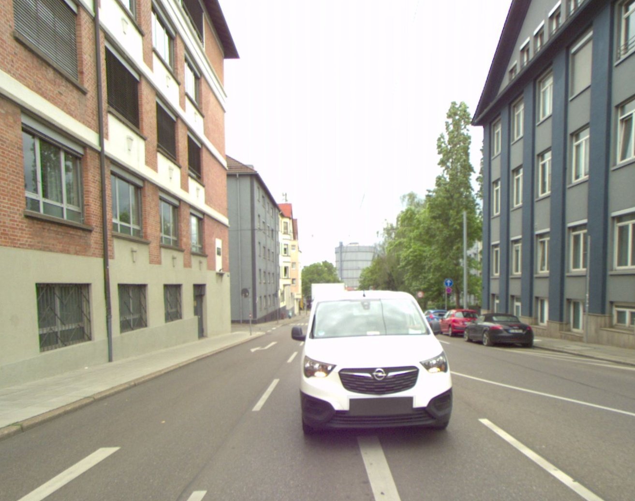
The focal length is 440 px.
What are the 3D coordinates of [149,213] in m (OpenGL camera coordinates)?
(-6.15, 1.25, -16.60)

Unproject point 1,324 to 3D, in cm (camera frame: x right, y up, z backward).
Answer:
(-625, -150, -872)

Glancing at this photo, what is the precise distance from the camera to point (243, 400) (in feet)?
26.5

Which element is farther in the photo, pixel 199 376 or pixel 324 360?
pixel 199 376

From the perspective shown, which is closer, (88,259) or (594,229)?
(88,259)

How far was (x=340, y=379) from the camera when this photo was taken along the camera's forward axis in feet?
14.7

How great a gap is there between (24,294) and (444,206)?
36.4 metres

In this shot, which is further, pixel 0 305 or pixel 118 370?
pixel 118 370

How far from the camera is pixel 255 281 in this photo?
1592 inches

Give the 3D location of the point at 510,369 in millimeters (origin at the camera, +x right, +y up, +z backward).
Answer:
(5060, -3118, -11085)

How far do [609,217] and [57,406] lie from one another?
59.6ft

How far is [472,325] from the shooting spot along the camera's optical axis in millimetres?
18788

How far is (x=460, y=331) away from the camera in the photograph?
870 inches

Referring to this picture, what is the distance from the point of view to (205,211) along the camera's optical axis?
24077mm

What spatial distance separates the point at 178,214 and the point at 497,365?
1474 cm

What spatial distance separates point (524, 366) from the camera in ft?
38.1

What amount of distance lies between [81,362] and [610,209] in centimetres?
1821

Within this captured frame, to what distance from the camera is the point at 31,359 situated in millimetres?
9430

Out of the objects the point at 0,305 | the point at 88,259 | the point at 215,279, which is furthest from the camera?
the point at 215,279

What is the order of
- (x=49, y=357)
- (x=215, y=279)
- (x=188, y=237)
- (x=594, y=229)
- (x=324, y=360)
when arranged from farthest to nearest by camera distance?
(x=215, y=279) → (x=188, y=237) → (x=594, y=229) → (x=49, y=357) → (x=324, y=360)

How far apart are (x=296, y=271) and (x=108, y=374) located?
67550 mm

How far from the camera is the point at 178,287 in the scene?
1977 cm

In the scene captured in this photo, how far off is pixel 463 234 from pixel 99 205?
32.8 metres
